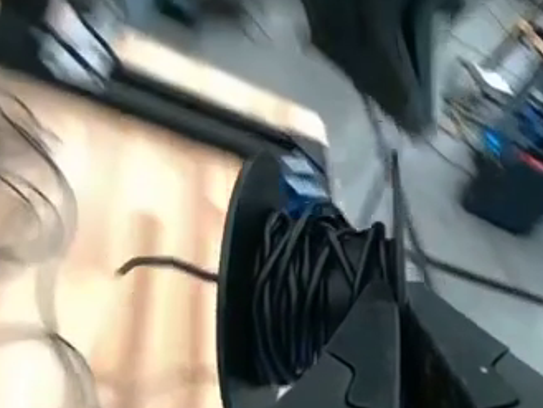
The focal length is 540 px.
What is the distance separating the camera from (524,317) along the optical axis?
2.229 m

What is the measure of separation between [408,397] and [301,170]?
57.2 cm

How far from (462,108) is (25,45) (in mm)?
3496

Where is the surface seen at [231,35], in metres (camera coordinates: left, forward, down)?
(0.193, 2.818, -0.867)

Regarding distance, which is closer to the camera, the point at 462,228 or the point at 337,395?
the point at 337,395

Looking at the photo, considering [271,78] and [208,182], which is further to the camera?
[271,78]

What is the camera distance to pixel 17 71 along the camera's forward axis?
0.579 metres

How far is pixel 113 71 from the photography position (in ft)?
2.067

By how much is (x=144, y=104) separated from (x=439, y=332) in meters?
0.581

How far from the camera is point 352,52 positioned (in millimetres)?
263

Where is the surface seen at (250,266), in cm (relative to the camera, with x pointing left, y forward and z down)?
(0.5, 13.1, 1.5)

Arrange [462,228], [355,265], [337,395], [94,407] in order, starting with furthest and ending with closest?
[462,228]
[94,407]
[355,265]
[337,395]

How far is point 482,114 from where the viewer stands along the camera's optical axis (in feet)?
12.054

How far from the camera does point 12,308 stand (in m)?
0.402

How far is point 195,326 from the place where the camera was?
462 millimetres

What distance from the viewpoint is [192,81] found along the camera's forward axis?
71.5 centimetres

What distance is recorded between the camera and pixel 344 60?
0.270m

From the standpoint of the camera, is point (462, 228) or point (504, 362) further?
point (462, 228)

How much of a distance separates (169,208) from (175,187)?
0.109ft

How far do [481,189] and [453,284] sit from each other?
73.2cm

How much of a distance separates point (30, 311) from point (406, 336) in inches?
15.03

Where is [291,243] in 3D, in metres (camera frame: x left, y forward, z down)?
(-0.005, 0.126, 0.009)

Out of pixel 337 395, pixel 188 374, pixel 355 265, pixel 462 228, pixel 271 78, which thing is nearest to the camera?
pixel 337 395
